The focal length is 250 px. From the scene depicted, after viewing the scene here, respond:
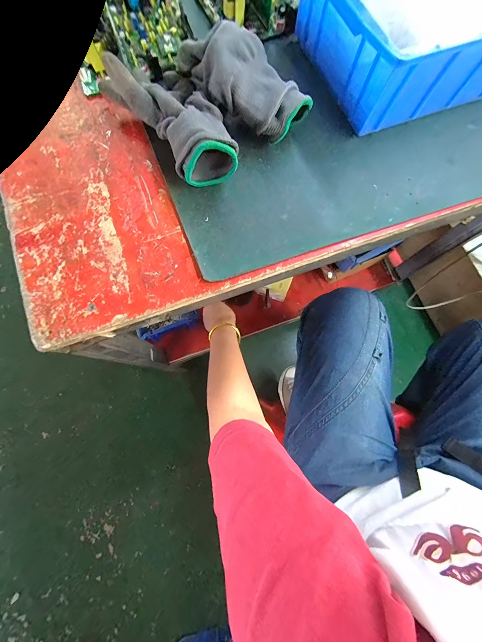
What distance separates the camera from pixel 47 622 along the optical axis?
2.587ft

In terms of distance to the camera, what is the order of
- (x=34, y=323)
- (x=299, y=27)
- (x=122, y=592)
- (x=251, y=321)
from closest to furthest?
(x=34, y=323) → (x=299, y=27) → (x=251, y=321) → (x=122, y=592)

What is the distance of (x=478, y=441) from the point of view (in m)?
0.394

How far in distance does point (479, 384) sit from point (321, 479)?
0.331m

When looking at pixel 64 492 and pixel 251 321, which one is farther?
pixel 64 492

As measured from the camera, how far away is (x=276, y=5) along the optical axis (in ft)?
1.171

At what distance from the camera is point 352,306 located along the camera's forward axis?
0.439 metres

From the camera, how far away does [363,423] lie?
1.232 ft

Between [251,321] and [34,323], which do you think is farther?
[251,321]

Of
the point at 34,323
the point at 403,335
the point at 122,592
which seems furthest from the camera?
the point at 403,335

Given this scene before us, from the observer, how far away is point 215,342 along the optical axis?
43.3 cm

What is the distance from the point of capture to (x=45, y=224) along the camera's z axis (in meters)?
0.280

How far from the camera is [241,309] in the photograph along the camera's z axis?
2.215ft

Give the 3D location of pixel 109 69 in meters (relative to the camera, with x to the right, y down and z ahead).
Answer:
(-0.137, -0.261, 0.261)

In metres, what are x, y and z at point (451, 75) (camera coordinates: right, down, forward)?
(0.241, -0.282, 0.288)

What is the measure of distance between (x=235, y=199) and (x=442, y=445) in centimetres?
49.6

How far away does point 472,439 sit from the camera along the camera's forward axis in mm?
404

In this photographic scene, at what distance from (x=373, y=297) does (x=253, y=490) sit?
375 mm

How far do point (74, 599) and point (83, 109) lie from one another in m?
1.290

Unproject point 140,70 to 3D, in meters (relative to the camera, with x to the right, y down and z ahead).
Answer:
(-0.127, -0.317, 0.318)

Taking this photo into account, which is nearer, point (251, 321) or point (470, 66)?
point (470, 66)

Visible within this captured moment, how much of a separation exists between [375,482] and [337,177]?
0.404 metres

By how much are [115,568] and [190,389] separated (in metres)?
0.607
